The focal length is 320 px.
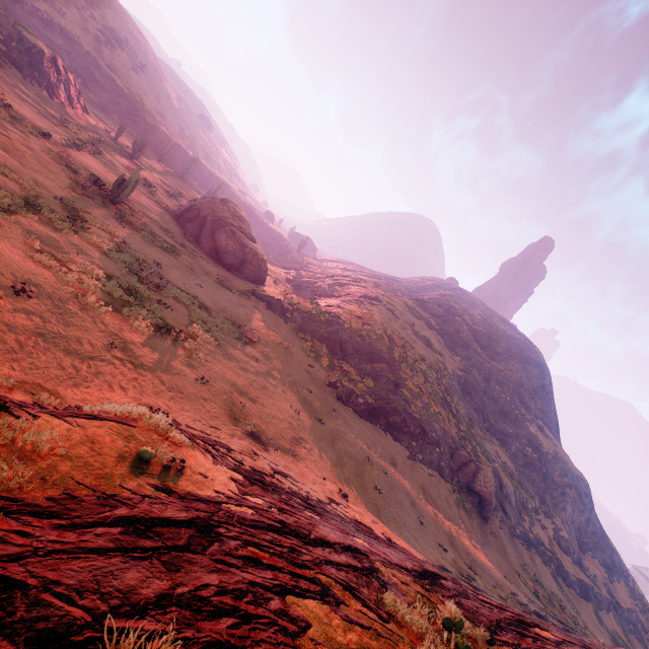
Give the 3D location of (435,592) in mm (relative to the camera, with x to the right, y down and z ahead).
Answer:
(1930, 4662, 5641)

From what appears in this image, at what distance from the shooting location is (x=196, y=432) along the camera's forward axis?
9953 mm

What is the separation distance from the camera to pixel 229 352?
17672mm

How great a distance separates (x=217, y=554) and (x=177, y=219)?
33.8 metres

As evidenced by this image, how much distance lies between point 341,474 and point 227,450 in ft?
27.2

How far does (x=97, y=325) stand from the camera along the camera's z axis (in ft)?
37.5

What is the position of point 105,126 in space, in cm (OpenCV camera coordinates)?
(-2938, -2665, 4362)

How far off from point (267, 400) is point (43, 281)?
10.1 m

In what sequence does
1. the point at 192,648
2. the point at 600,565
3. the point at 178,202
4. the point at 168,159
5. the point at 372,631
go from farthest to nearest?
the point at 168,159
the point at 600,565
the point at 178,202
the point at 372,631
the point at 192,648

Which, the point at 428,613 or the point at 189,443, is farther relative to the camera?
the point at 189,443

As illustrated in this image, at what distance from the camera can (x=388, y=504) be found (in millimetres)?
17625

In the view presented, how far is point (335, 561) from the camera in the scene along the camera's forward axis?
4.57m

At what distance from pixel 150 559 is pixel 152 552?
0.14 meters

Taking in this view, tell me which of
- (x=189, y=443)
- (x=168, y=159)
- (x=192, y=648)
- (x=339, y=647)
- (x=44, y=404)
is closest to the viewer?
(x=192, y=648)

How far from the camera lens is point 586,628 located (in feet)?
84.5

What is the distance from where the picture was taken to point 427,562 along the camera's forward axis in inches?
552

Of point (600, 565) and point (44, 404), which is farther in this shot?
point (600, 565)

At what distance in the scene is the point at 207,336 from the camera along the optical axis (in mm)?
16953

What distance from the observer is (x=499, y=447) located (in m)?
42.1

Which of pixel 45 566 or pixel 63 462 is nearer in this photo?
pixel 45 566

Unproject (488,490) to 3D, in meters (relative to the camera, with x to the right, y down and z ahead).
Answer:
(14.27, 14.45, 28.28)

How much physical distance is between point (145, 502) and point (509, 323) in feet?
264

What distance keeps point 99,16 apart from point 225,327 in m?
76.0
